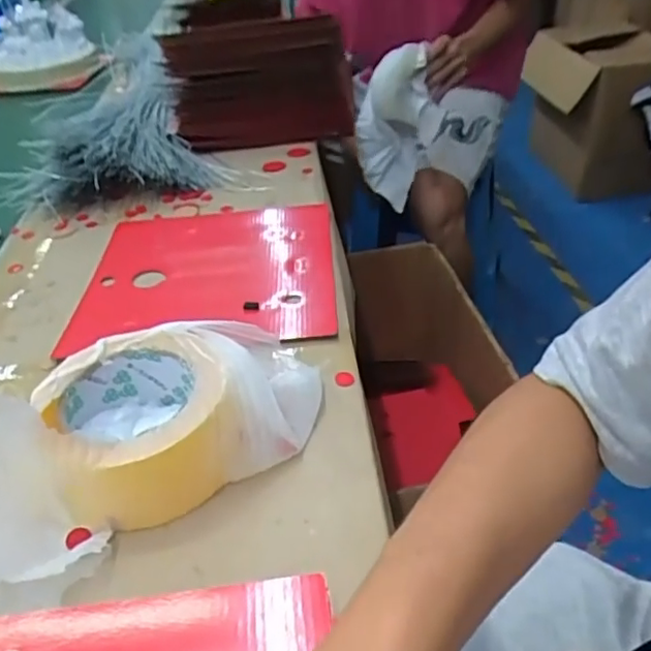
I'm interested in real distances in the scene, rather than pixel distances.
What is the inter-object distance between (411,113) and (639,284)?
920 millimetres

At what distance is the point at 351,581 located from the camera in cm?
31.8

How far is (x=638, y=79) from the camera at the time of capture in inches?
81.33

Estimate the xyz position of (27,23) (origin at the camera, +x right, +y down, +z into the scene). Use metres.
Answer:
(-0.566, -0.574, 1.173)

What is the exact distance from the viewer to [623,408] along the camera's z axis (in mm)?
296

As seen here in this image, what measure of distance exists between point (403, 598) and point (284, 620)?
0.07 metres

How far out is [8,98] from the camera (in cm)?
122.4

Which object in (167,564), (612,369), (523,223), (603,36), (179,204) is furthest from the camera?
(603,36)

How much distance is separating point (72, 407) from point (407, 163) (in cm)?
94.7

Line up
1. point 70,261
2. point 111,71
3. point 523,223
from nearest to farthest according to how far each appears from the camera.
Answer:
point 70,261 → point 111,71 → point 523,223

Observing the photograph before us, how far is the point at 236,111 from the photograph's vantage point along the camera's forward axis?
840 millimetres

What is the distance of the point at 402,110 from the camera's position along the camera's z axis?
1.13m

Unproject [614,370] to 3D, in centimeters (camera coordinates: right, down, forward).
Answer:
(13.9, 2.2, 29.6)

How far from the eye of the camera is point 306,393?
40.4 centimetres

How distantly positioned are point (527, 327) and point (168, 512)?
1.40 m

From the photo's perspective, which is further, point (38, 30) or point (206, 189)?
point (38, 30)

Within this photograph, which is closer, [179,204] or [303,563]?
[303,563]

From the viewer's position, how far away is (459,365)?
4.264 ft

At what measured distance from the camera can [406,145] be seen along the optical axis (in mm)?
1162

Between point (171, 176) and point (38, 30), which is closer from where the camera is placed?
point (171, 176)

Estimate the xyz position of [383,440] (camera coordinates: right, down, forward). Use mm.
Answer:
(86, 170, 912)

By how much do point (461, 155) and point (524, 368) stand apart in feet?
1.76

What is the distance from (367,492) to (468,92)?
3.590 ft
